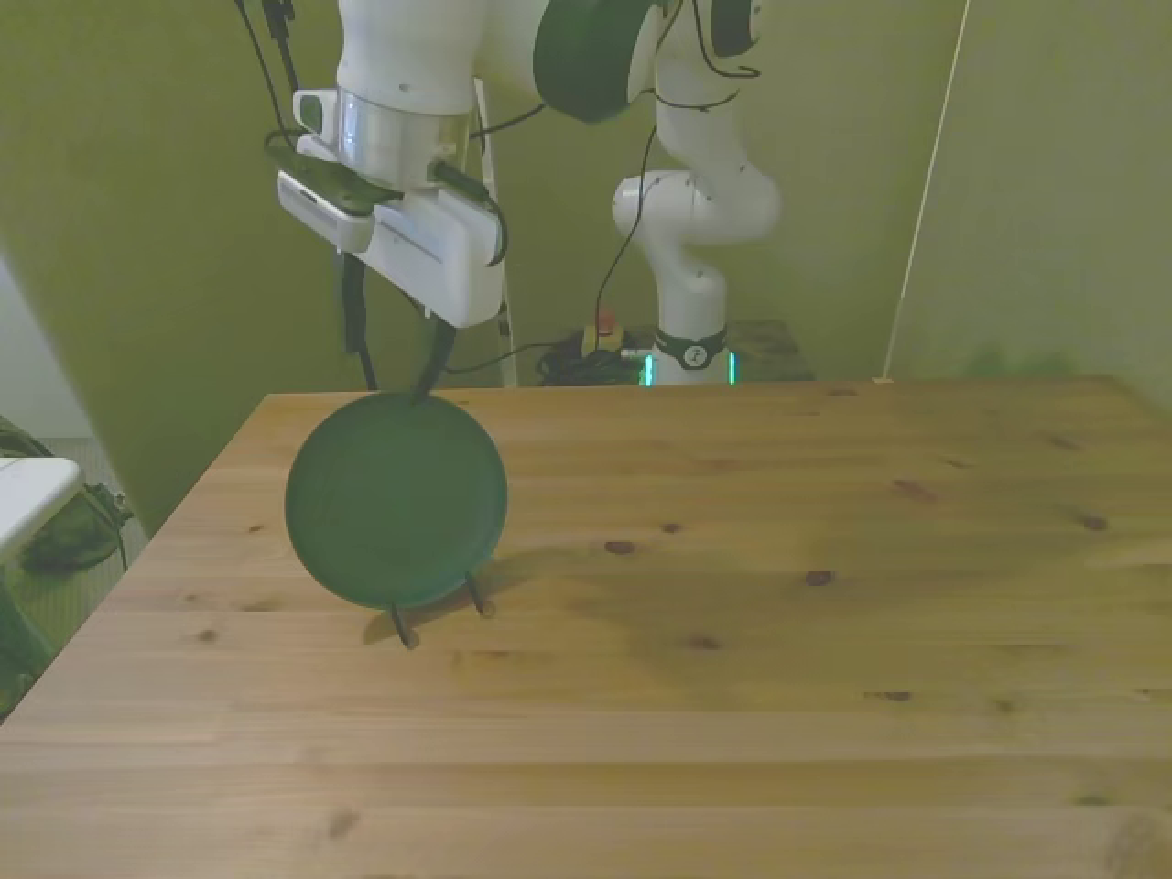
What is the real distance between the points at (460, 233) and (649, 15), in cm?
18.7
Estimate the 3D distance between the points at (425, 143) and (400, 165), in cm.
2.2
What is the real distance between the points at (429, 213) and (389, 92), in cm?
7.3
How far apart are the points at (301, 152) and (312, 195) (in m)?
0.031
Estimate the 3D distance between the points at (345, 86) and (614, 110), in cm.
17.7
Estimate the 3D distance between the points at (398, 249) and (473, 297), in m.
0.071
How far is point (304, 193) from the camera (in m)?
0.551
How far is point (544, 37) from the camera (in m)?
0.452
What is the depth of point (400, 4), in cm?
39.9
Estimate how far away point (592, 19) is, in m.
0.438
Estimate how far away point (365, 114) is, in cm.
43.7
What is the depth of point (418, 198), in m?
0.468
